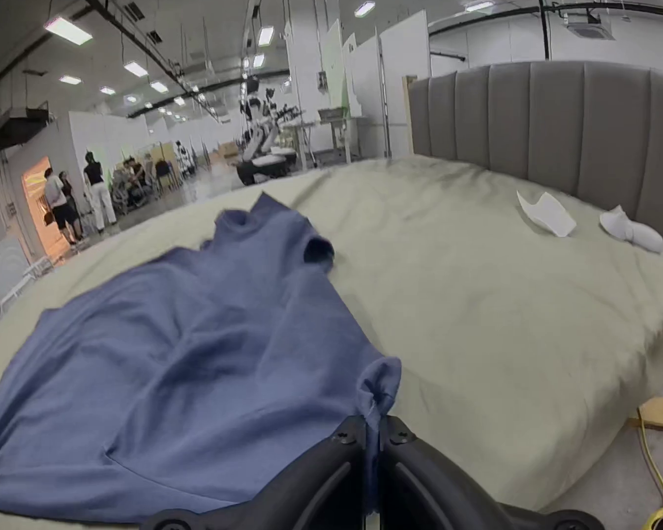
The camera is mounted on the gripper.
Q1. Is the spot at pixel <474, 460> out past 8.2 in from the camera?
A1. no

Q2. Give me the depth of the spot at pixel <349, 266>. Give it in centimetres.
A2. 32.9

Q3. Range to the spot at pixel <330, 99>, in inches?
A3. 159.1

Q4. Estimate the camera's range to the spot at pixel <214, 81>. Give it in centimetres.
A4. 601.2

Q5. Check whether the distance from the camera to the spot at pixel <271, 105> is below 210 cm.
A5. no

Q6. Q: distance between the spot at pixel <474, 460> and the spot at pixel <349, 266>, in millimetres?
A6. 247

